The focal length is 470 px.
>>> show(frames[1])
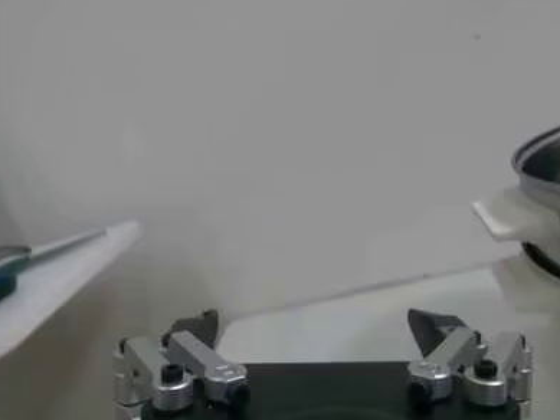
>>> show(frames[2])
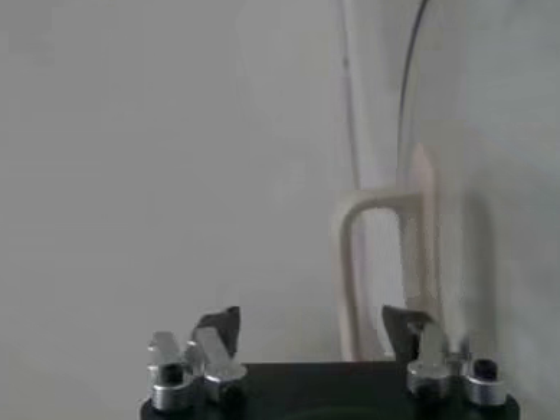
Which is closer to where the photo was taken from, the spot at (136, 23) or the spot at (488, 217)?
spot at (488, 217)
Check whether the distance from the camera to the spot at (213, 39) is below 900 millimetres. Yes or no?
yes
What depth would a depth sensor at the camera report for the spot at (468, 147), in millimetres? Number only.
220
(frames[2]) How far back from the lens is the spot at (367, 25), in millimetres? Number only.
430
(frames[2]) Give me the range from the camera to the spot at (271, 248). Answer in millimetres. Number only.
603
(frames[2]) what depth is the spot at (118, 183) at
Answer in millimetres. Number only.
589
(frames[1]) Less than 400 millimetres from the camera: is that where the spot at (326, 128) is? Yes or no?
no
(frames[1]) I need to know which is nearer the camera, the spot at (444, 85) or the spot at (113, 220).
spot at (444, 85)
